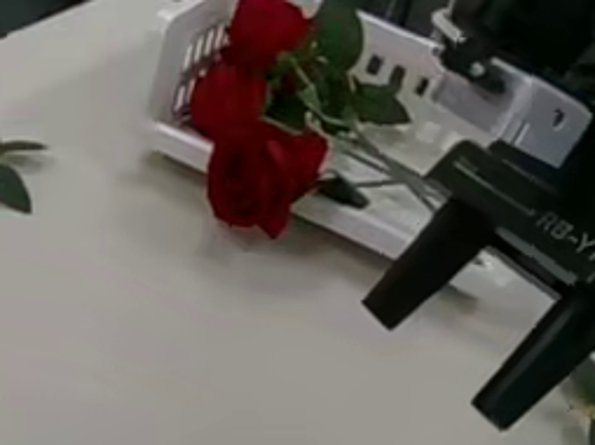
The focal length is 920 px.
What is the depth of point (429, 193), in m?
0.837
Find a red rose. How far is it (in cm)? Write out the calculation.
Pixel: (263, 176)
Opposite edges: (251, 225), (276, 128)
Size in pixels = sqrt((276 - 251)**2 + (225 - 128)**2) = 100 px
Physical size ~ 7.7 cm
Distance = focal length * physical size / size in pixels = 920 * 7.7 / 100 = 70.8 cm
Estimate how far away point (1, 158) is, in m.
0.729
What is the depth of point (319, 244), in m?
0.752
